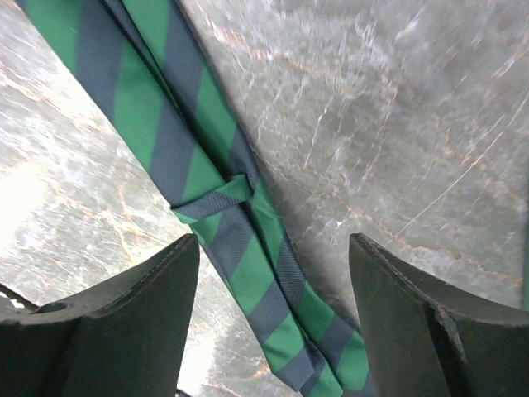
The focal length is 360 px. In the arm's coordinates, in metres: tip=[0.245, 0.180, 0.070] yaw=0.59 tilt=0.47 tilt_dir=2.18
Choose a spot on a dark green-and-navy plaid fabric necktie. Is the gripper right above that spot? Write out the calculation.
Dark green-and-navy plaid fabric necktie: pixel (122, 41)
Where the gripper would land: (275, 182)
Offset right in the image ~ -0.073 m
Offset up in the image ~ 0.076 m
Image right, in the arm's axes = (cos(yaw), sin(yaw)) = (cos(0.59), sin(0.59)) = (0.831, 0.556)
Image up, in the arm's axes = (-sin(yaw), cos(yaw)) = (-0.556, 0.831)
Move = offset right * image right + offset up * image up = -0.073 * (0.831, 0.556) + 0.076 * (-0.556, 0.831) = (-0.103, 0.023) m
New position = tip + move = (0.245, 0.180) + (-0.103, 0.023) = (0.142, 0.203) m
Length of the move = sqrt((-0.103)**2 + 0.023**2) = 0.106 m
Lined up (within 0.02 m)? 0.106 >= 0.02, so no
